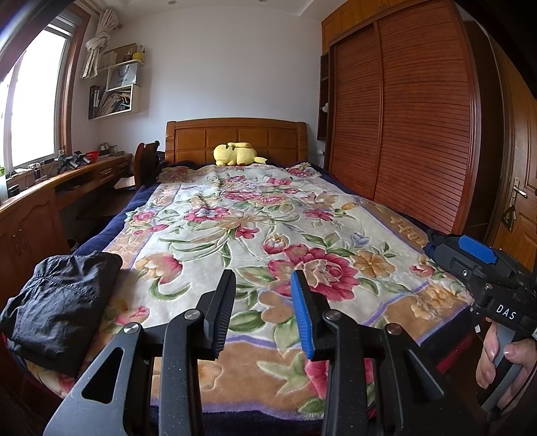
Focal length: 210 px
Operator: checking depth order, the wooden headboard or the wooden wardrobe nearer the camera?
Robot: The wooden wardrobe.
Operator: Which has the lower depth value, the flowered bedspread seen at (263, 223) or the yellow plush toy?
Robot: The flowered bedspread.
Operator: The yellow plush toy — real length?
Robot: Approximately 0.37 m.
